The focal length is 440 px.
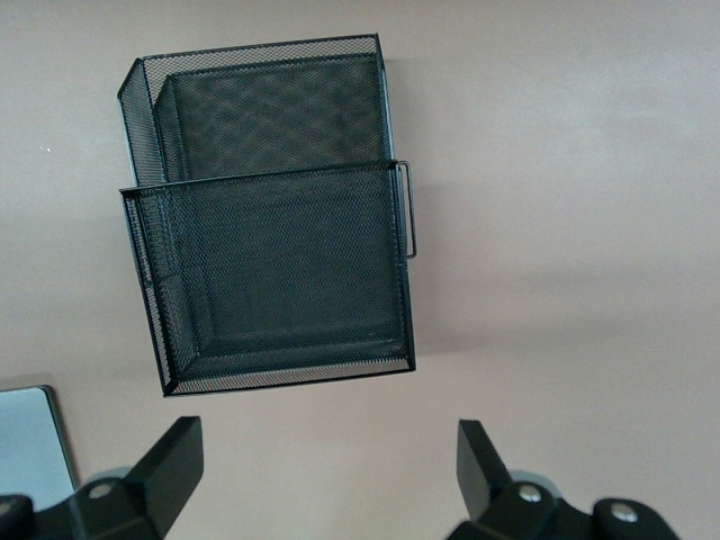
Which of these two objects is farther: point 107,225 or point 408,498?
point 408,498

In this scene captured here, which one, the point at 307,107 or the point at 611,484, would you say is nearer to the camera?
the point at 307,107

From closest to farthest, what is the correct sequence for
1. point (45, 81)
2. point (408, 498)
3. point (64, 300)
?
point (45, 81) → point (64, 300) → point (408, 498)

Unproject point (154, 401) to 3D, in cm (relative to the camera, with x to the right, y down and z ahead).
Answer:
(-27.9, 17.4, 58.0)

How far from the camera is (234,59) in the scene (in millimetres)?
475

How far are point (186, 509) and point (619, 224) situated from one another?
0.702m

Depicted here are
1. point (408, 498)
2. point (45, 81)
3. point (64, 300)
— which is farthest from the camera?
point (408, 498)

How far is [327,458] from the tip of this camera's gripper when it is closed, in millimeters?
481

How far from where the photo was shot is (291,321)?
0.546m

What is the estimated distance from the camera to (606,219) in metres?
0.547

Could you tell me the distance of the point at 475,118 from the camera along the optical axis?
522 mm

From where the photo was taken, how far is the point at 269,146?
1.714 ft

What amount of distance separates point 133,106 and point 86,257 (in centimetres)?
23.3

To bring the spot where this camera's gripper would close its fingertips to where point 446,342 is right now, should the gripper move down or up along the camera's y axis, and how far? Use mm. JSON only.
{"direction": "down", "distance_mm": 33}

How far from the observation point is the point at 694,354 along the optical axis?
58.2 centimetres

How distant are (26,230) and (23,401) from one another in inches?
8.95

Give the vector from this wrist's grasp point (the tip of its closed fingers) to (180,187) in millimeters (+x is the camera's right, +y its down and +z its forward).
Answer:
(-153, -135, 225)

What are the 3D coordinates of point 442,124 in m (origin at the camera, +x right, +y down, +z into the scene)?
(0.096, -0.178, 0.523)

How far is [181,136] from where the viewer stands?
20.32 inches

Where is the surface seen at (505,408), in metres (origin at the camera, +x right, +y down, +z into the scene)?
(0.195, 0.187, 0.592)

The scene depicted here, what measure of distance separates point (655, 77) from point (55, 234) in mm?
758

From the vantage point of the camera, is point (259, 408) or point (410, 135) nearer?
point (410, 135)

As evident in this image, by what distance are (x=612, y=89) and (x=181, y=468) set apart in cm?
59.6

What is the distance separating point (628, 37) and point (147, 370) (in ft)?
2.381

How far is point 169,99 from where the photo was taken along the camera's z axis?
1.629 ft

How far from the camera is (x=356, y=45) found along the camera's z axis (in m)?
0.477

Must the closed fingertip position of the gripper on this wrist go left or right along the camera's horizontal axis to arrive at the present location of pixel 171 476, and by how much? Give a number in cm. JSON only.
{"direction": "left", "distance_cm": 4.5}
